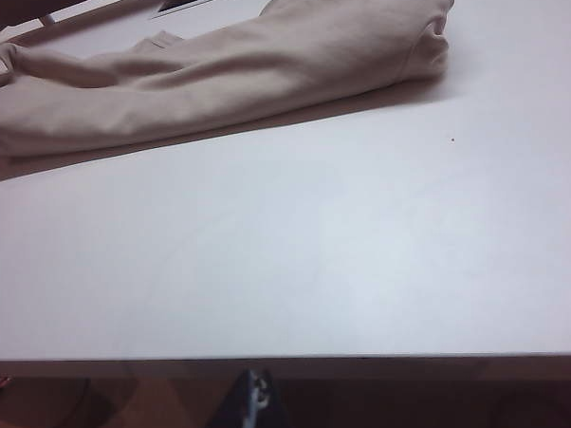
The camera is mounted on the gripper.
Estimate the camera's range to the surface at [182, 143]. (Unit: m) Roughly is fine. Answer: I'd say 0.38 m.
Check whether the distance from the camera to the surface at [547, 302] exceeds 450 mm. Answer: no
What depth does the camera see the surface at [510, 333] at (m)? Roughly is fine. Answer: About 0.18 m.
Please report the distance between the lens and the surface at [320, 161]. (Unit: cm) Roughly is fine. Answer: About 30 cm from the camera.
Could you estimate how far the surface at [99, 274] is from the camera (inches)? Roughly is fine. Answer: Somewhere near 12 in.
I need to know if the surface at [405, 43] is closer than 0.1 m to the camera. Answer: no
